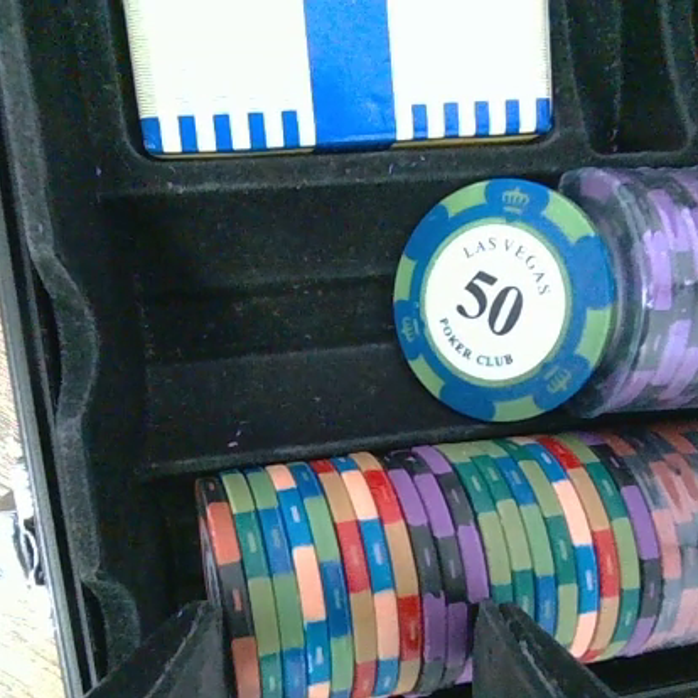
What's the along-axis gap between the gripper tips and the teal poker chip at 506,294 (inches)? 1.3
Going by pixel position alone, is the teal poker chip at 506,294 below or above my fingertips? above
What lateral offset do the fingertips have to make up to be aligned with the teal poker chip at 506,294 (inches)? right 1.0
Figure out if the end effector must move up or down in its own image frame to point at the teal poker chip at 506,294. up
